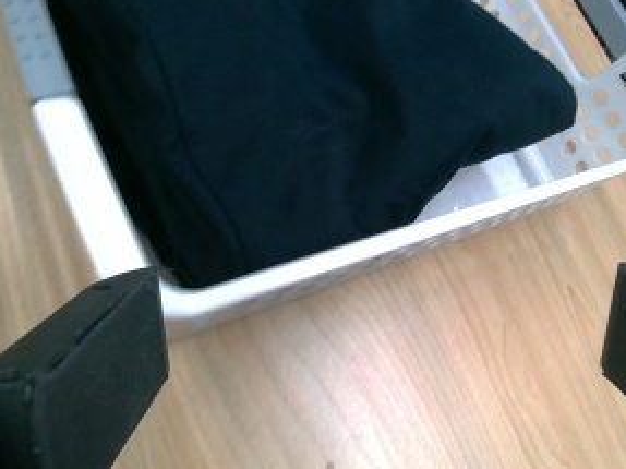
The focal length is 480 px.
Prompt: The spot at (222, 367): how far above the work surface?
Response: Around 0 millimeters.

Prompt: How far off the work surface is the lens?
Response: Around 201 millimeters.

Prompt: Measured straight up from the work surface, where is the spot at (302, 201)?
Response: Around 50 millimeters.

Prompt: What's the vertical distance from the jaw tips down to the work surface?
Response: Around 106 millimeters.

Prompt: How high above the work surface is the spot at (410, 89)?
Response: Around 62 millimeters.

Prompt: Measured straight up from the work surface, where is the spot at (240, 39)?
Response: Around 61 millimeters.

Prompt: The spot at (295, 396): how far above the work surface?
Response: Around 0 millimeters.

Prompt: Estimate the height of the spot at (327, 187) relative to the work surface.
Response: Around 46 millimeters.

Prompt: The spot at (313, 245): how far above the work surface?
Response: Around 50 millimeters.

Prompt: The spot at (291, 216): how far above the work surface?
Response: Around 52 millimeters.

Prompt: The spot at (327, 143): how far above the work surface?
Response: Around 43 millimeters.

